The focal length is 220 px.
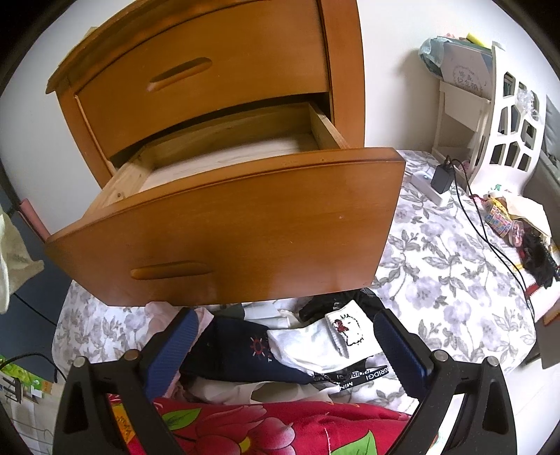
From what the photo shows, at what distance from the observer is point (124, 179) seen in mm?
299

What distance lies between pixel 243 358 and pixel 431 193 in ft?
1.759

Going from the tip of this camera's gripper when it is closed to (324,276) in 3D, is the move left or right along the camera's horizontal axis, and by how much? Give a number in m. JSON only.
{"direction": "right", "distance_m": 0.036}

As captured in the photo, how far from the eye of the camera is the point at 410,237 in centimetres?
38.5

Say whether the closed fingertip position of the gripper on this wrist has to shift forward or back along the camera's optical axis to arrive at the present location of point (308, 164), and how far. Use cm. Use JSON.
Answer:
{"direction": "back", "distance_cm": 1.9}

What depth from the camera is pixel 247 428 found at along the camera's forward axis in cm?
9.7

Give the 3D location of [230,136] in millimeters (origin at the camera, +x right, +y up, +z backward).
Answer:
(-105, 211, -371)

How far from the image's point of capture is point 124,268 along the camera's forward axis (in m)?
0.174

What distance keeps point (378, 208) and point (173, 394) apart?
0.273 m

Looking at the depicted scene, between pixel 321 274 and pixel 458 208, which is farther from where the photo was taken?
pixel 458 208

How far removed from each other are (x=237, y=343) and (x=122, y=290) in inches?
6.26

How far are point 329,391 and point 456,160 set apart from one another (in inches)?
34.42

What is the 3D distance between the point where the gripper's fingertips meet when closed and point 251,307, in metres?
0.207

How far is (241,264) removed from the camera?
0.567 ft

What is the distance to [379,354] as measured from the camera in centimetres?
26.6

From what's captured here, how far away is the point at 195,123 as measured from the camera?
346 millimetres

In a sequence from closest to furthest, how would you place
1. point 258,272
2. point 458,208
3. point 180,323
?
1. point 180,323
2. point 258,272
3. point 458,208

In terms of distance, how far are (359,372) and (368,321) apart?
70mm

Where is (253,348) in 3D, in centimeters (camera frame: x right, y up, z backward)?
(-3.5, -11.8, -22.7)

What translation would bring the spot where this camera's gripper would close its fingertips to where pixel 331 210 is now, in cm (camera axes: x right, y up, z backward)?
(2.9, 5.9, -0.4)

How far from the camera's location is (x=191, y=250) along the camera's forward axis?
15.7 centimetres

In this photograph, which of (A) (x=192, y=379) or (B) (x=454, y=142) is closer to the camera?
(A) (x=192, y=379)

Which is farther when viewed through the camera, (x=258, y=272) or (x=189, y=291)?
(x=189, y=291)

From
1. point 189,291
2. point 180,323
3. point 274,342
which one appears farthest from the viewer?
point 274,342

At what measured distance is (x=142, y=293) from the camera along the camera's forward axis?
0.212 metres

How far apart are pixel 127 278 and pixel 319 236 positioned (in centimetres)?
20.2

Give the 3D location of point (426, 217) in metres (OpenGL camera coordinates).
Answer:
(0.327, 0.065, -0.412)
